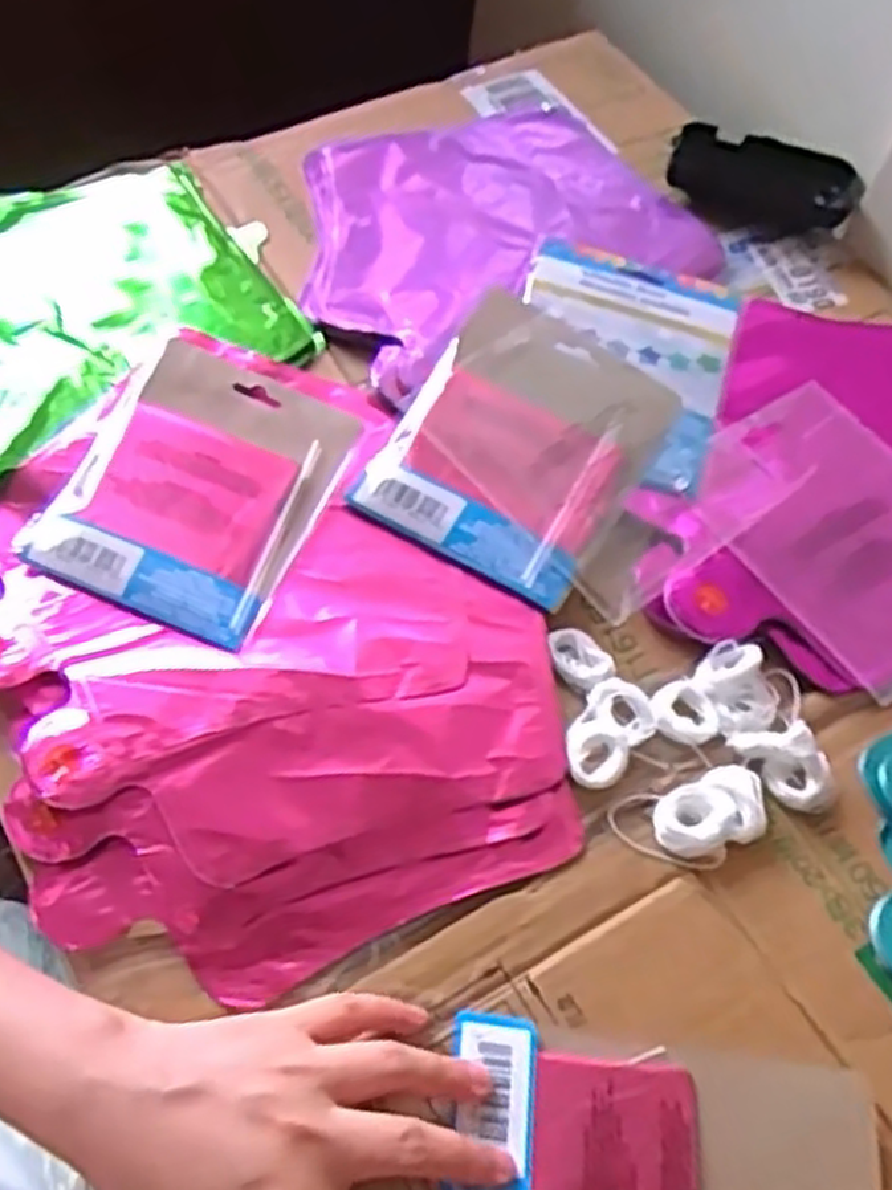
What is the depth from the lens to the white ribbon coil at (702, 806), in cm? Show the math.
Edges: (653, 830), (763, 795)
Physical size across the view ≈ 4.8 cm
Size in pixels = √((763 − 653)² + (830 − 795)²) = 115 px
Focal length ≈ 1050 px
Depth = focal length × physical size ÷ size in pixels = 1050 × 4.8 ÷ 115 = 43.8 cm
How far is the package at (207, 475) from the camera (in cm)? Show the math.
Edges: (258, 374), (122, 609)
Physical size across the view ≈ 13.2 cm
Size in pixels = √((258 − 122)² + (609 − 374)²) = 272 px
Depth = focal length × physical size ÷ size in pixels = 1050 × 13.2 ÷ 272 = 51.0 cm
